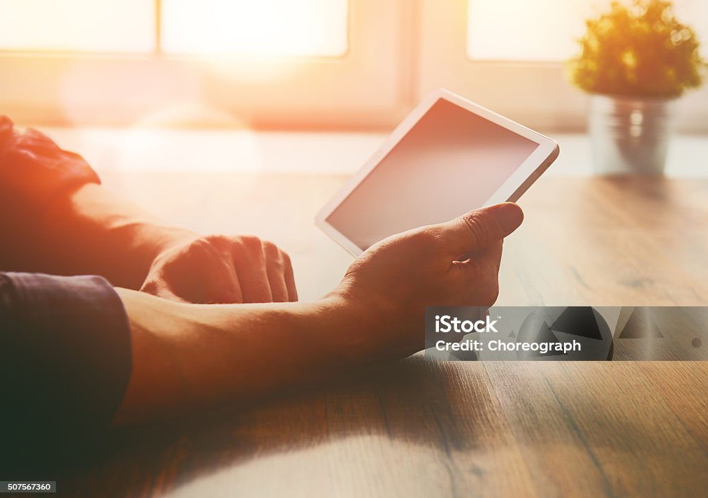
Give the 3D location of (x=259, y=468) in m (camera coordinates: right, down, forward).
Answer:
(-0.07, 0.16, 0.62)

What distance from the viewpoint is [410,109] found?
2.18 meters

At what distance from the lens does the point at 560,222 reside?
4.63 feet

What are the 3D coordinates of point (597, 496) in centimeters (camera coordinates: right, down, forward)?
(17, 18, 59)

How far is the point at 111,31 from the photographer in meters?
2.11

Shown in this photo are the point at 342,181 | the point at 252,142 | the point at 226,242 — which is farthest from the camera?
the point at 252,142

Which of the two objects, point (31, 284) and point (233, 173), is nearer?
point (31, 284)

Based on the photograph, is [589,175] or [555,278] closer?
[555,278]

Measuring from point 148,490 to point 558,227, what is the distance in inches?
37.0

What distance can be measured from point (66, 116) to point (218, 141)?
1.35 ft

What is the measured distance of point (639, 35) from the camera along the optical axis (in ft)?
5.87

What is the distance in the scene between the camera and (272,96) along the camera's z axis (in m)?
2.12

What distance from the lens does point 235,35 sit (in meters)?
2.17

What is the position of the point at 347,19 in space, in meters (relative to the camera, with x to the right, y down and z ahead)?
(-0.02, -0.59, 2.12)

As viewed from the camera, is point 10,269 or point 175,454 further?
point 10,269

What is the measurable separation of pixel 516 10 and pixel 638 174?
607 millimetres

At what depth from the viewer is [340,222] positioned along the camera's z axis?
1.02 m

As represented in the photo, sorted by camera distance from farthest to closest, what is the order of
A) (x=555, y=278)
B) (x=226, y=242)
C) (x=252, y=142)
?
(x=252, y=142) → (x=555, y=278) → (x=226, y=242)

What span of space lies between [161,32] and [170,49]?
0.05 m

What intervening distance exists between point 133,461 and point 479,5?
1781mm

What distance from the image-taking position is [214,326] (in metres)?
0.69

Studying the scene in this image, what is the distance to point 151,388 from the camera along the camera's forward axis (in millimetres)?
637

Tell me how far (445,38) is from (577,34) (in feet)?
1.18
